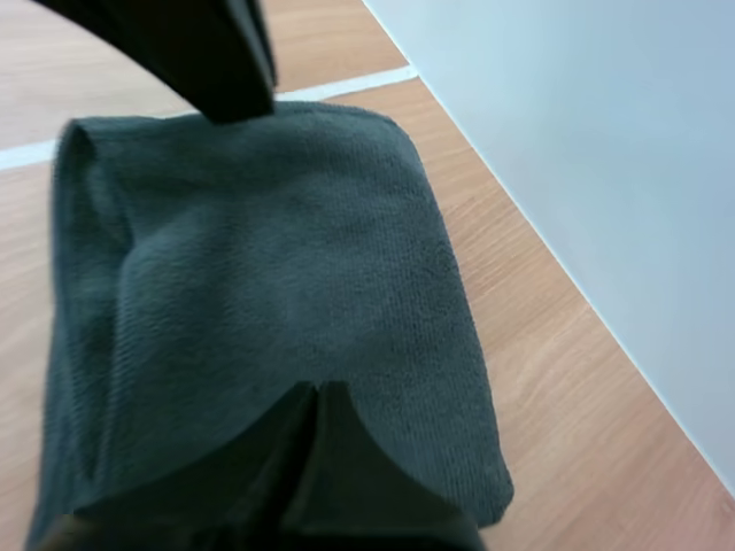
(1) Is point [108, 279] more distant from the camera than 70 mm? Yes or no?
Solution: yes
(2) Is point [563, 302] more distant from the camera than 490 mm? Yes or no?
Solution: no
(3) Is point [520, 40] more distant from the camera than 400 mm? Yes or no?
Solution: no
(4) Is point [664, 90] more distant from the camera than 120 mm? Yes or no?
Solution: yes
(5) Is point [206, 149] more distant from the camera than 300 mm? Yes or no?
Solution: no
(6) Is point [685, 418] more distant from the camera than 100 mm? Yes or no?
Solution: yes
